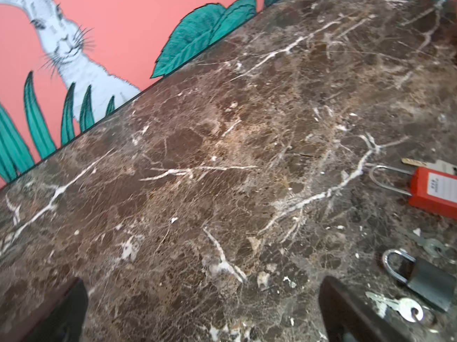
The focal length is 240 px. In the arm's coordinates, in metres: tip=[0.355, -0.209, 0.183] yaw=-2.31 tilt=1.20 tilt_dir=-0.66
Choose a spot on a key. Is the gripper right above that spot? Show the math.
Key: at (439, 165)
Going straight down, the gripper lands at: (235, 339)
Error right in the picture ~ 0.254 m
Error up in the picture ~ 0.143 m
Picture right, in the arm's axes = (cos(yaw), sin(yaw)) = (cos(-2.31), sin(-2.31)) = (-0.674, -0.739)
Picture up, in the arm's axes = (-sin(yaw), cos(yaw)) = (0.739, -0.674)
Move = error right * picture right + error up * picture up = 0.254 * (-0.674, -0.739) + 0.143 * (0.739, -0.674) = (-0.066, -0.284) m
Goal = tip + move = (0.355, -0.209) + (-0.066, -0.284) = (0.289, -0.493) m
Length of the move = sqrt((-0.066)**2 + (-0.284)**2) = 0.292 m
Lined up (within 0.02 m)? 0.292 >= 0.02, so no
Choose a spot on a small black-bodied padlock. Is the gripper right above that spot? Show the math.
Small black-bodied padlock: at (430, 282)
Going straight down, the gripper lands at: (235, 339)
Error right in the picture ~ 0.173 m
Error up in the picture ~ 0.031 m
Picture right, in the arm's axes = (cos(yaw), sin(yaw)) = (cos(-2.31), sin(-2.31)) = (-0.674, -0.739)
Picture up, in the arm's axes = (-sin(yaw), cos(yaw)) = (0.739, -0.674)
Move = error right * picture right + error up * picture up = 0.173 * (-0.674, -0.739) + 0.031 * (0.739, -0.674) = (-0.094, -0.149) m
Goal = tip + move = (0.355, -0.209) + (-0.094, -0.149) = (0.261, -0.358) m
Length of the move = sqrt((-0.094)**2 + (-0.149)**2) = 0.176 m
Lined up (within 0.02 m)? 0.176 >= 0.02, so no
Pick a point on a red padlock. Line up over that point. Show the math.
Red padlock: at (442, 193)
Going straight down, the gripper lands at: (235, 339)
Error right in the picture ~ 0.222 m
Error up in the picture ~ 0.102 m
Picture right, in the arm's axes = (cos(yaw), sin(yaw)) = (cos(-2.31), sin(-2.31)) = (-0.674, -0.739)
Picture up, in the arm's axes = (-sin(yaw), cos(yaw)) = (0.739, -0.674)
Move = error right * picture right + error up * picture up = 0.222 * (-0.674, -0.739) + 0.102 * (0.739, -0.674) = (-0.074, -0.233) m
Goal = tip + move = (0.355, -0.209) + (-0.074, -0.233) = (0.281, -0.442) m
Length of the move = sqrt((-0.074)**2 + (-0.233)**2) = 0.244 m
Lined up before the move (within 0.02 m)? 0.244 >= 0.02, so no
